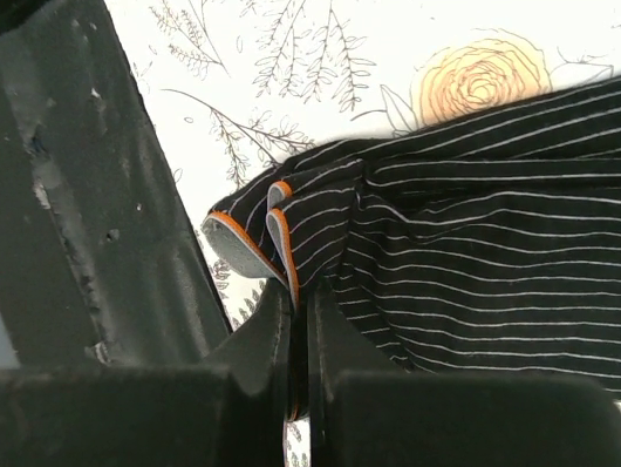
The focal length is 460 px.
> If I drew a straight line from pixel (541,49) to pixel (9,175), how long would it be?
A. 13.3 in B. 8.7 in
B.
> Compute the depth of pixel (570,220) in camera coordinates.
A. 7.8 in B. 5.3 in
B.
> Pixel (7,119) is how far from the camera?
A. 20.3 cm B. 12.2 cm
A.
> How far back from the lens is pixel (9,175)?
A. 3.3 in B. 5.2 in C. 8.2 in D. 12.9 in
C.
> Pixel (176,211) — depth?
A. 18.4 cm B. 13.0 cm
A.
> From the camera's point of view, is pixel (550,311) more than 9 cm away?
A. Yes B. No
A.
